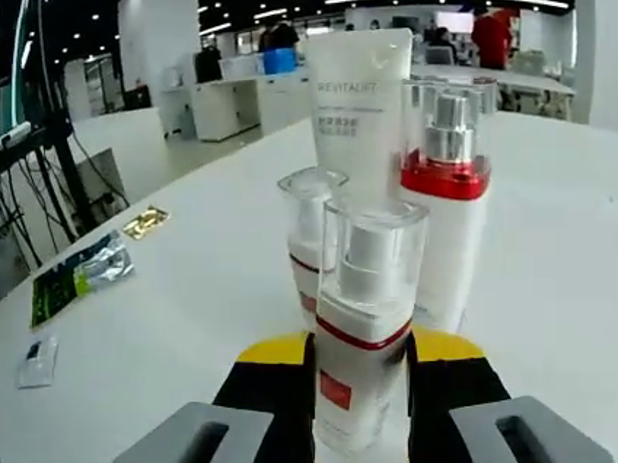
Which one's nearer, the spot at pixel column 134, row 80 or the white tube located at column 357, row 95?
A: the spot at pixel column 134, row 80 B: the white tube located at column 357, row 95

B

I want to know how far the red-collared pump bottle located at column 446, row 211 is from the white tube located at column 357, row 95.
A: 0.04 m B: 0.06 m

B

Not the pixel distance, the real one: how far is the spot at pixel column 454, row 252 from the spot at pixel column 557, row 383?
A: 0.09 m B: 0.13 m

B

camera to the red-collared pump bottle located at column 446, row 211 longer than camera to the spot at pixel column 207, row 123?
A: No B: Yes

A

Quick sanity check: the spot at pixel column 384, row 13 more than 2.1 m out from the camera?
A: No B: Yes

B

